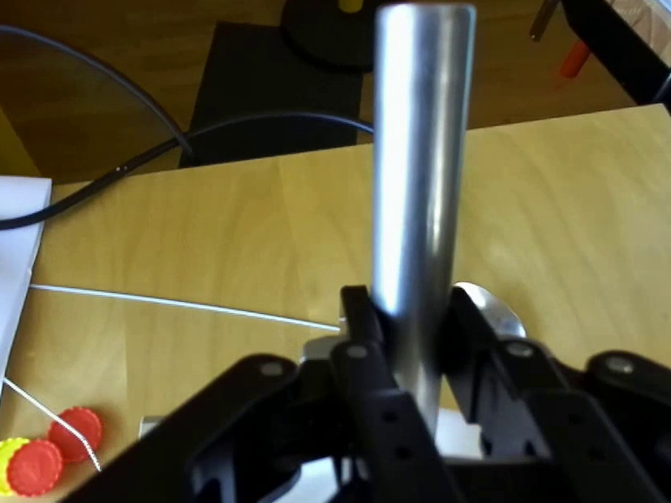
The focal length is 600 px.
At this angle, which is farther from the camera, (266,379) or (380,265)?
(380,265)

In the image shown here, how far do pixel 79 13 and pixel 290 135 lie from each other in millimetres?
687

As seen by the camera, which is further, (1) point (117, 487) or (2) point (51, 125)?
(2) point (51, 125)

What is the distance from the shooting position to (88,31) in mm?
1495

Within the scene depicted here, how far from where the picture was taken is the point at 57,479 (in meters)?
0.325

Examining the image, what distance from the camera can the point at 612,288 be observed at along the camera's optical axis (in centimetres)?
41.5

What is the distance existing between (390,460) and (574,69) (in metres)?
0.727

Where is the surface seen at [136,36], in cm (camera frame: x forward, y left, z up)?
(149.0, 50.6, 54.9)

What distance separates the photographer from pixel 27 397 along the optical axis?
347 millimetres

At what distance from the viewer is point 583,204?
442mm

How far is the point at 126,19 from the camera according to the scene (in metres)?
1.516

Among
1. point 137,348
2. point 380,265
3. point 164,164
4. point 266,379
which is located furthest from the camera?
point 164,164

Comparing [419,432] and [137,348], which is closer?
[419,432]

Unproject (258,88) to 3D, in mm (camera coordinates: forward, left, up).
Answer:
(1427, 187, 394)

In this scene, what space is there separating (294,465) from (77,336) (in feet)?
0.976

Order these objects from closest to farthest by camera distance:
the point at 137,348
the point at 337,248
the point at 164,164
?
the point at 137,348
the point at 337,248
the point at 164,164

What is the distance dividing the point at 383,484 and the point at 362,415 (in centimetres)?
1.7

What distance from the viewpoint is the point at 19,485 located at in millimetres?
321

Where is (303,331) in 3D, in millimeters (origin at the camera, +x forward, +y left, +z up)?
(386, 21, -52)

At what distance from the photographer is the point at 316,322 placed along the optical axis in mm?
389

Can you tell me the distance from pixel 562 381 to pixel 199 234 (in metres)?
0.328

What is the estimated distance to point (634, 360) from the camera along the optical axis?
124 mm

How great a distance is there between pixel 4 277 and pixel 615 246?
1.360 ft
